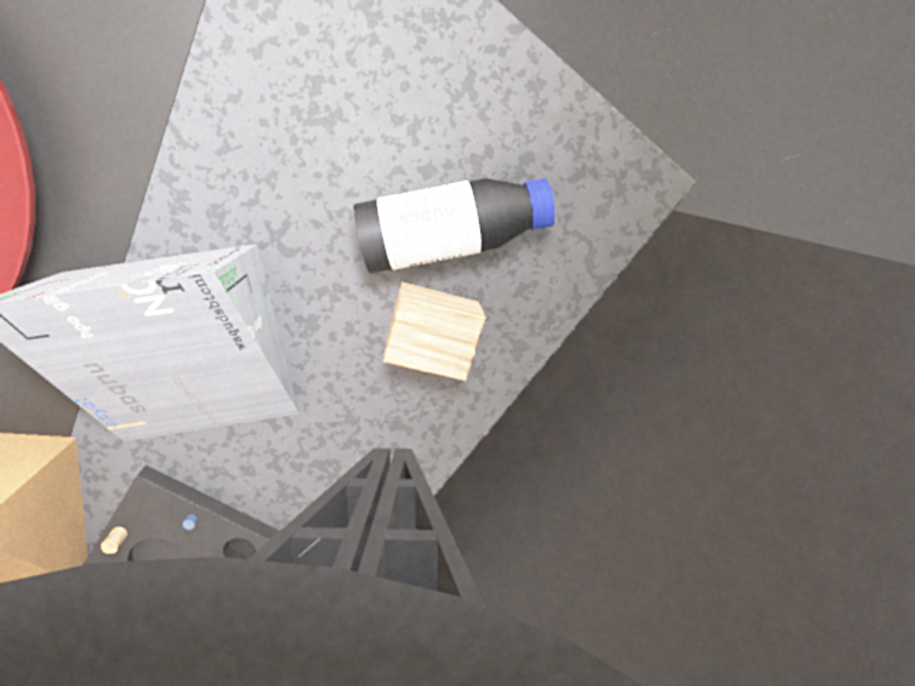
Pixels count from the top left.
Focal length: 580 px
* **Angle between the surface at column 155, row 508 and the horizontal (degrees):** 0
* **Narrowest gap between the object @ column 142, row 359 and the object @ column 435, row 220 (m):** 0.069
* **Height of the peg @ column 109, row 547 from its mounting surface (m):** 0.015
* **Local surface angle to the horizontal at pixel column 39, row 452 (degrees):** 90
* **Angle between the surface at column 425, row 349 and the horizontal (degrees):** 0
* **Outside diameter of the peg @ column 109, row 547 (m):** 0.010
